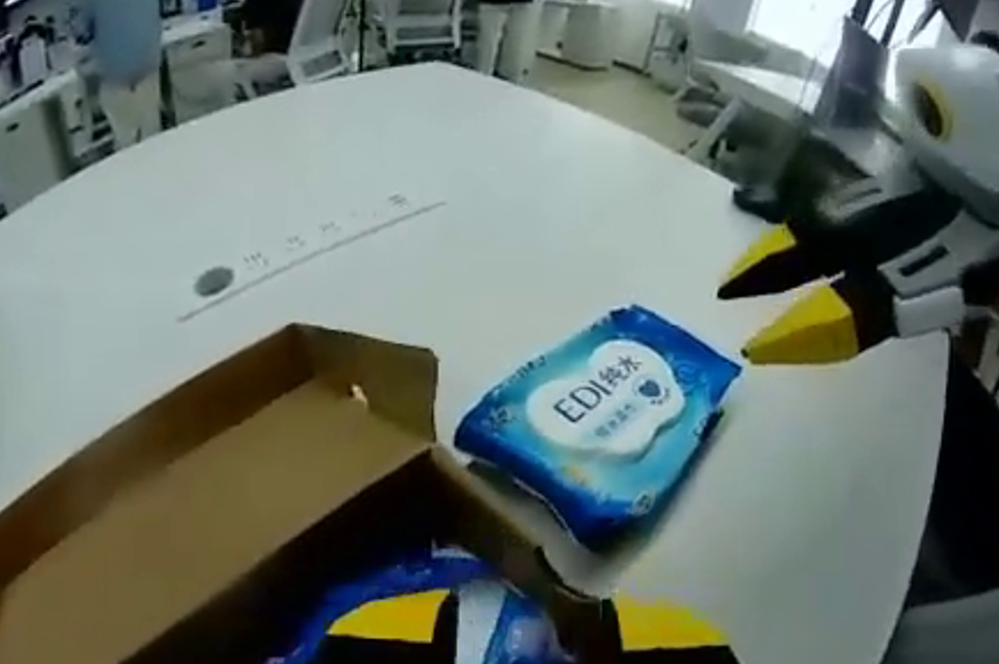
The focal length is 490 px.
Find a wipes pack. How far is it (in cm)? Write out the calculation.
Pixel: (603, 418)
Edge pixels: (536, 358), (684, 472)
Size in pixels = sqrt((684 - 536)^2 + (472 - 358)^2) = 187 px
True size: about 11.5 cm
Depth = focal length * true size / size in pixels = 490 * 11.5 / 187 = 30.1 cm
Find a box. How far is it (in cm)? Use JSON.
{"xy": [201, 480], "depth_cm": 21.4}
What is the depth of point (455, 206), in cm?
49.7
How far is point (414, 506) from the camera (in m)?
0.206
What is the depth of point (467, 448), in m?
0.272
